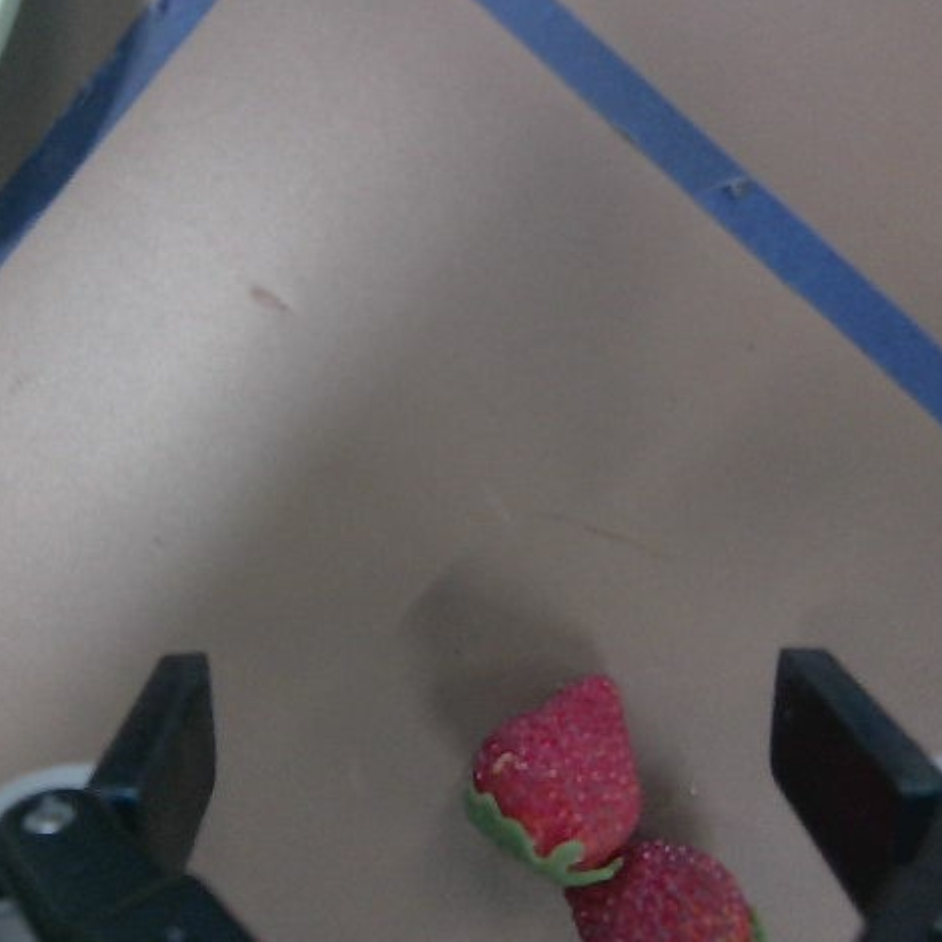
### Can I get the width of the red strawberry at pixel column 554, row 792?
about 3.0 centimeters

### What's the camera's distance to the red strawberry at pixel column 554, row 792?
about 16.0 centimeters

